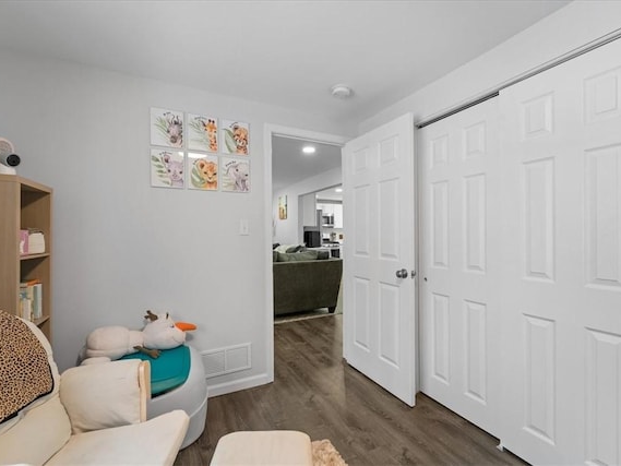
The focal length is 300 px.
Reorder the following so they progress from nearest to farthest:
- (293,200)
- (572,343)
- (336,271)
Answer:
1. (572,343)
2. (336,271)
3. (293,200)

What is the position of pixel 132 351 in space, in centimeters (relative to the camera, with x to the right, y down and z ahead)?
(-108, 72, 181)

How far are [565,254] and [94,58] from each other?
9.12 ft

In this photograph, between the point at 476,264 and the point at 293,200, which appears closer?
the point at 476,264

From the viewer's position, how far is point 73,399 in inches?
46.3

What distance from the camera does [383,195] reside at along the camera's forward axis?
233cm

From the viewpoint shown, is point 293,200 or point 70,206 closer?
point 70,206

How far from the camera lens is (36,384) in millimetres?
1053

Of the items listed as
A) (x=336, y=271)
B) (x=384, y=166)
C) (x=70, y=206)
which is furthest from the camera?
(x=336, y=271)

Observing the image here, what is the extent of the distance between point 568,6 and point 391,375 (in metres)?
2.34

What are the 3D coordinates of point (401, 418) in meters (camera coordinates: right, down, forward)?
(0.58, 1.19, 1.95)

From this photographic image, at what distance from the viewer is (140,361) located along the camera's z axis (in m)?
1.29

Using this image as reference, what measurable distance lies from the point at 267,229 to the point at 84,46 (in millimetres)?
1586

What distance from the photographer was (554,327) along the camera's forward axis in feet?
4.83

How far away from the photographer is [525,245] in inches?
62.3

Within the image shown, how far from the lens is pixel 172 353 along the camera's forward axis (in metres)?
1.88

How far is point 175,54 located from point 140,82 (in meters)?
0.44

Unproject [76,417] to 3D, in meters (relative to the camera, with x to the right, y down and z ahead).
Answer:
(-0.92, 0.73, 1.17)

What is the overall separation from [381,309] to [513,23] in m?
1.91

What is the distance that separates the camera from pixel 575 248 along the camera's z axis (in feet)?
4.58

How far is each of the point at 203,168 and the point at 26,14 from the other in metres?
1.14

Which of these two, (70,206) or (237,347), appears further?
(237,347)

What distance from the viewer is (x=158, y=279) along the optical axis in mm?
2076
